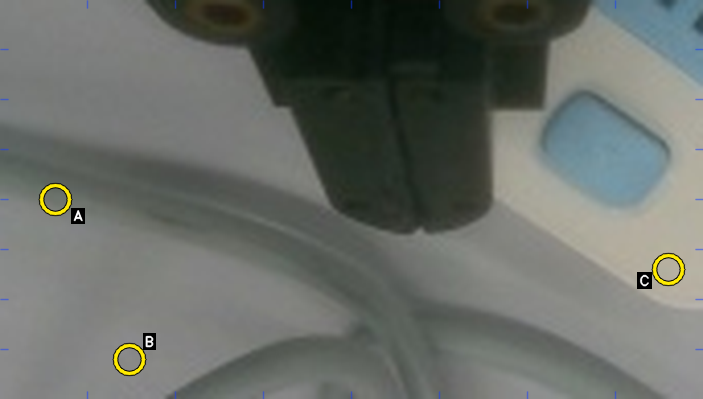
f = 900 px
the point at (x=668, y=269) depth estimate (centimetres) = 13
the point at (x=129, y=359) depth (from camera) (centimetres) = 19
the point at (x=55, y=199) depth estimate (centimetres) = 17
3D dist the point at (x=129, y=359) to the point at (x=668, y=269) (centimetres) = 11
